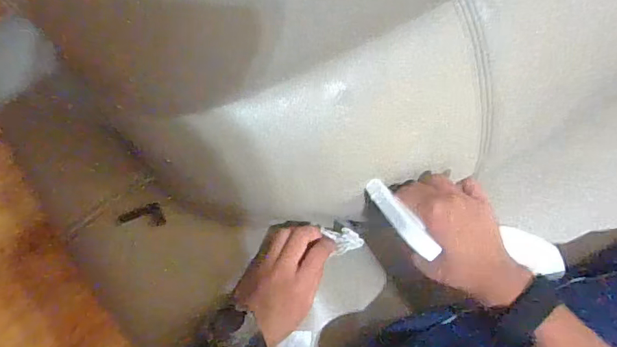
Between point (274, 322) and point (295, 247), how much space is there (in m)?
0.074

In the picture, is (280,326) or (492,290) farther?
(280,326)

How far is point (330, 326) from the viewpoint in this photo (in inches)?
19.11

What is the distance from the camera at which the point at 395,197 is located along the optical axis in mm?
443

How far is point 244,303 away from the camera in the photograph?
1.464 ft

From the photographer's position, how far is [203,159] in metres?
0.507

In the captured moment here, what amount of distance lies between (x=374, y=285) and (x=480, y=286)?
0.211 m

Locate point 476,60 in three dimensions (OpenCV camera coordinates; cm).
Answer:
(15.5, -10.5, 43.8)

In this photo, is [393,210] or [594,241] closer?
[393,210]

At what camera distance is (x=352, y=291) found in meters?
0.589

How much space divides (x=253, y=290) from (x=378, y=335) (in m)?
0.137

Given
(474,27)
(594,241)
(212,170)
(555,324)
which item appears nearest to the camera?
(555,324)

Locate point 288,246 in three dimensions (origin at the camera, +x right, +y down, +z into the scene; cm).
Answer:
(-1.9, 7.0, 45.6)

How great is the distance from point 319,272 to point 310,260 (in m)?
0.015

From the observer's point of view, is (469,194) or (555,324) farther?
(469,194)

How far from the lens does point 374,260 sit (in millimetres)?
603

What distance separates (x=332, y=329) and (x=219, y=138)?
230 millimetres

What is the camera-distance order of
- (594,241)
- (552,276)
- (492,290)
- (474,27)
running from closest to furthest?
(492,290) → (474,27) → (552,276) → (594,241)

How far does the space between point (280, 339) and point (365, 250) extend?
0.190 m

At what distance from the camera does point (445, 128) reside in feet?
1.547

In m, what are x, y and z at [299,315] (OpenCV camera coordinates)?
(-0.008, 0.137, 0.457)

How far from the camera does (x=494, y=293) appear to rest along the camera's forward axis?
1.259ft

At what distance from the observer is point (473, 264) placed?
1.316ft
